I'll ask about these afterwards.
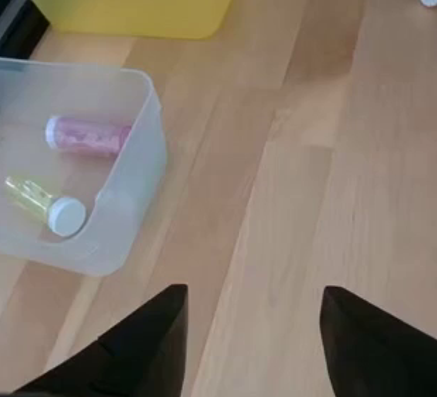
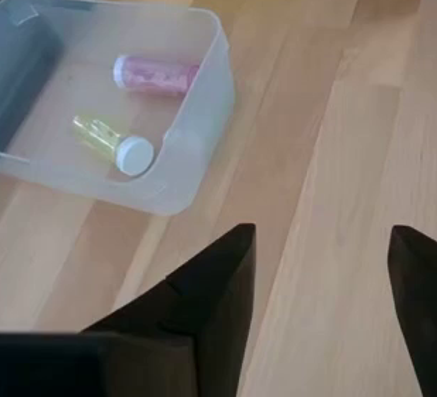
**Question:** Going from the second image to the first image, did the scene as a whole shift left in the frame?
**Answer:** yes

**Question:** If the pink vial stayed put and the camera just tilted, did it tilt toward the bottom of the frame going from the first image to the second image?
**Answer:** yes

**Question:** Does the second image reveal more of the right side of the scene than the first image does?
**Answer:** no

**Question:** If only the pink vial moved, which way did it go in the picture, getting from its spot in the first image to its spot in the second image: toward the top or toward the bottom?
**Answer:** toward the top

